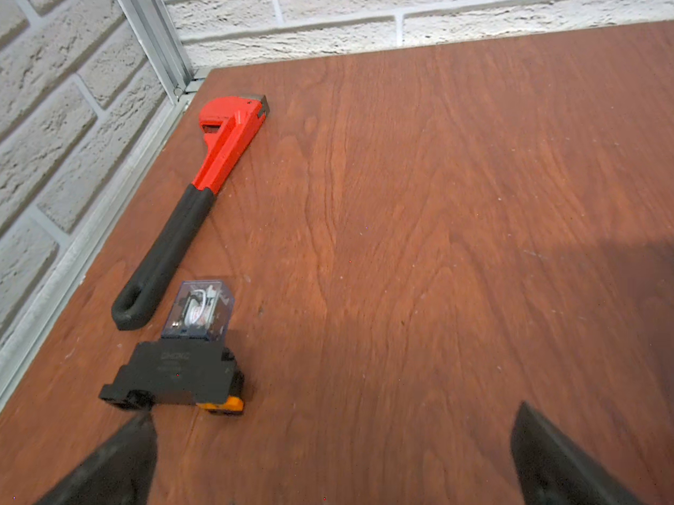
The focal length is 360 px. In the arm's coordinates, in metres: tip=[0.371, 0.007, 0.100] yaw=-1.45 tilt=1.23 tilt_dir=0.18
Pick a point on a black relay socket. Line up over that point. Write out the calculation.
Black relay socket: at (175, 378)
Where the gripper would land: (370, 494)
Offset right in the image ≈ -0.093 m
Offset up in the image ≈ 0.047 m
Image right, in the arm's axes = (cos(yaw), sin(yaw)) = (cos(-1.45), sin(-1.45)) = (0.121, -0.993)
Image up, in the arm's axes = (-sin(yaw), cos(yaw)) = (0.993, 0.121)
Move = offset right · image right + offset up · image up = -0.093 · (0.121, -0.993) + 0.047 · (0.993, 0.121) = (0.035, 0.098) m
Target = tip + move = (0.371, 0.007) + (0.035, 0.098) = (0.406, 0.105) m
Length of the move = √(0.035² + 0.098²) = 0.104 m
Lined up before the move (within 0.02 m)? 0.104 ≥ 0.02, so no
